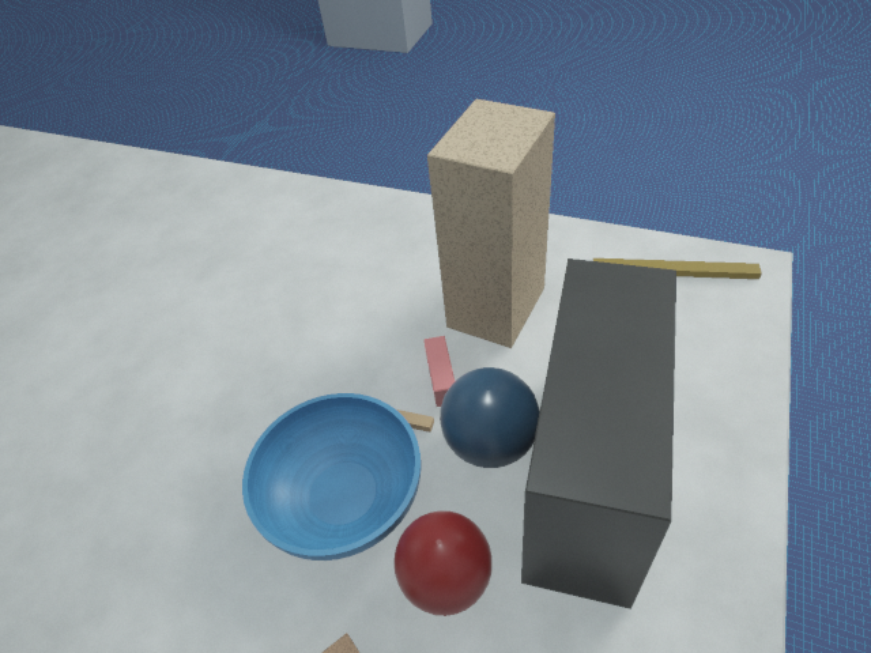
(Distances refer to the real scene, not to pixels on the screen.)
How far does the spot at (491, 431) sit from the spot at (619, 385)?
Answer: ~9.4 cm.
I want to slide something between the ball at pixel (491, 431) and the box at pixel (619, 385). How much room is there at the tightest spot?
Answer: ~0.4 cm.
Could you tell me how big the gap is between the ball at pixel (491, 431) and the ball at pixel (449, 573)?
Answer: ~3.8 cm.
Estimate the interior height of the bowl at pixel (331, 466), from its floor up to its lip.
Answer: ~3.6 cm.
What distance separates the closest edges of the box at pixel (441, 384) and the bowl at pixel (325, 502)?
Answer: ~3.7 cm.
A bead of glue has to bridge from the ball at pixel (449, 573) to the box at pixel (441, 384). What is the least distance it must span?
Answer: ~9.8 cm.
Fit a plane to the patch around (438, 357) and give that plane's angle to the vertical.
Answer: ~90 degrees.
